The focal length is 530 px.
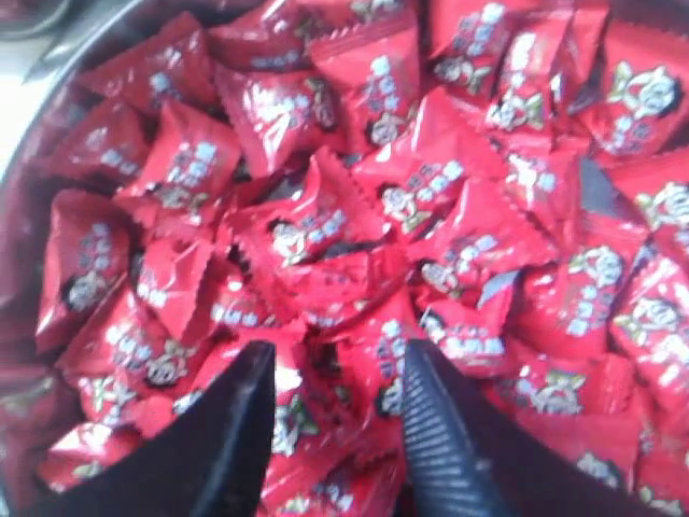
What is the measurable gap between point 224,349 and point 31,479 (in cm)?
6.1

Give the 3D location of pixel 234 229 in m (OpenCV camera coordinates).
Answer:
(-0.032, -0.002, 0.154)

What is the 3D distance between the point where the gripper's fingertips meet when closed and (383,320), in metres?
0.022

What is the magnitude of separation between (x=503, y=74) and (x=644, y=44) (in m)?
0.033

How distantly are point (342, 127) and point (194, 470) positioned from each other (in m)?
0.108

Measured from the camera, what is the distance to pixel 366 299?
0.468 ft

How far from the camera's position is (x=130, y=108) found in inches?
5.37

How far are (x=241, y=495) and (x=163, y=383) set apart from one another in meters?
0.080

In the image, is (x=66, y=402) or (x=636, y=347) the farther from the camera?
(x=66, y=402)

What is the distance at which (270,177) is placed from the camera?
0.150m

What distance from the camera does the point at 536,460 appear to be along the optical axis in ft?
0.237

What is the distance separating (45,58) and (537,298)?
0.141m

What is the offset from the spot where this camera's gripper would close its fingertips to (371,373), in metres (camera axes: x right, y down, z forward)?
(0.008, 0.003, 0.013)

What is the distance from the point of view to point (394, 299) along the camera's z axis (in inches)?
5.52

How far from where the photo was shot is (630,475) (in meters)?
0.126

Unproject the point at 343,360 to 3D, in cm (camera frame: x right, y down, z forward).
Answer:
(0.0, 3.3, 14.0)

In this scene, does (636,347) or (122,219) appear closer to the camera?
(636,347)

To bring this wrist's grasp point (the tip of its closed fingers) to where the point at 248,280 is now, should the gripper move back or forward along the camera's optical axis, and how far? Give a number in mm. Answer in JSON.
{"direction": "forward", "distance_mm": 31}

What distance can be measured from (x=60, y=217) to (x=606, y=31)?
0.149m

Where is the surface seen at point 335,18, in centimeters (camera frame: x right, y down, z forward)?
(-0.2, -5.5, 13.5)

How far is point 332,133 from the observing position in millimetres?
153

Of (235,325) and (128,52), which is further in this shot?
(235,325)

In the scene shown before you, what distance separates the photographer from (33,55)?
14.2 cm

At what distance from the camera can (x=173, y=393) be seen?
154 mm

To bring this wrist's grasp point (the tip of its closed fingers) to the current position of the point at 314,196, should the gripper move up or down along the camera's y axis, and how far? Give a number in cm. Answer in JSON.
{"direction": "up", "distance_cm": 4.2}
